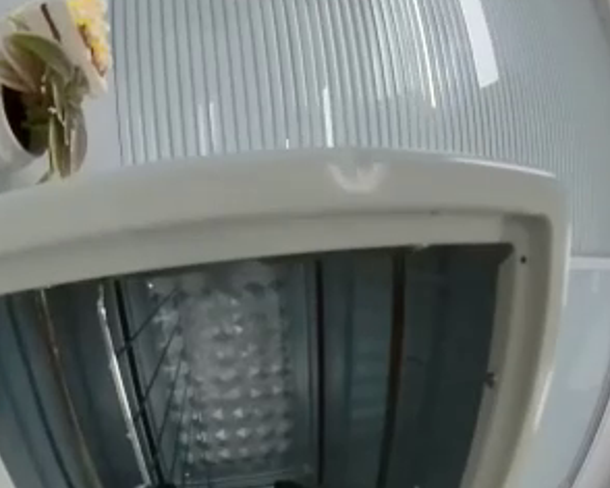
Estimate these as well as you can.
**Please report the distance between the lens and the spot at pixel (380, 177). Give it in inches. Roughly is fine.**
Its depth is about 3in.

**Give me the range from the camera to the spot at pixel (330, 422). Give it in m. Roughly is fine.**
It's roughly 0.28m from the lens.

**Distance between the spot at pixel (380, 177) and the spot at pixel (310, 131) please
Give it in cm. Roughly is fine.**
It comes to 52cm.

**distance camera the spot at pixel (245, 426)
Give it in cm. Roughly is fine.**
Depth: 32cm.

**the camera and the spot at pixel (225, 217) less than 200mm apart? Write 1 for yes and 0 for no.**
1

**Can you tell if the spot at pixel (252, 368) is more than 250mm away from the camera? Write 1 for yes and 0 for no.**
1

